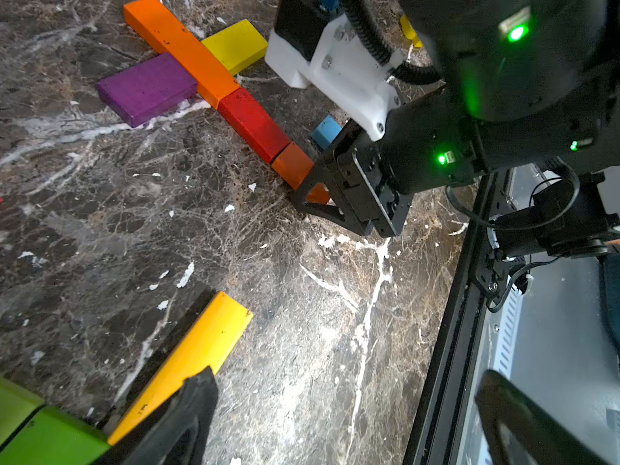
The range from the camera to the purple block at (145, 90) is 19.5 centimeters.
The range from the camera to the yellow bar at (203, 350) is 17.3 centimeters.
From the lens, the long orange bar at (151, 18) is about 21.1 centimeters away.
